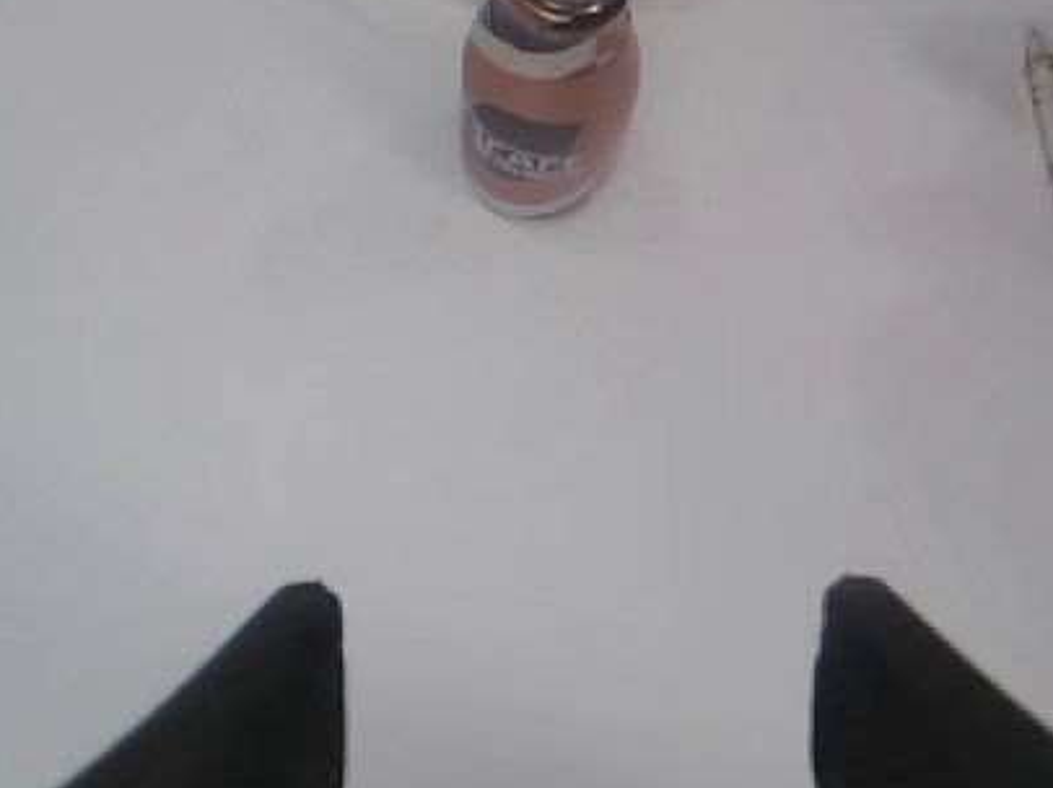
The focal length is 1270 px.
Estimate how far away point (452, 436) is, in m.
0.452
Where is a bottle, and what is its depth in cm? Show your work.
Location: (551, 60)
Edge pixels: (470, 34), (634, 34)
Span in the image = 634 − 470 = 164 px
Actual span ≈ 4.9 cm
Distance from the camera = focal length × actual span / span in the image = 1270 × 4.9 / 164 = 37.9 cm
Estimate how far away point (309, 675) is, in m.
0.104
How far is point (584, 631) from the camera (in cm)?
44.0
